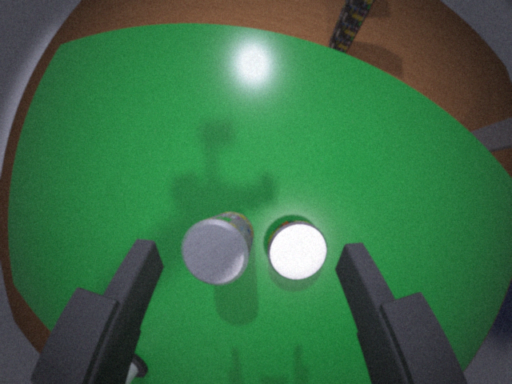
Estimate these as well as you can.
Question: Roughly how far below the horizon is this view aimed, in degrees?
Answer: 87°.

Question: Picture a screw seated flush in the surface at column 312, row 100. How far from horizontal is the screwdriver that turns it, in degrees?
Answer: 90°.

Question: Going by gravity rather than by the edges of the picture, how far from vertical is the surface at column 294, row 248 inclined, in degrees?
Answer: 90°.

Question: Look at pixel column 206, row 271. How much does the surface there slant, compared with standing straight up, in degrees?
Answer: 90°.

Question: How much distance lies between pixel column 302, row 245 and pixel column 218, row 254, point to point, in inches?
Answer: 5 inches.

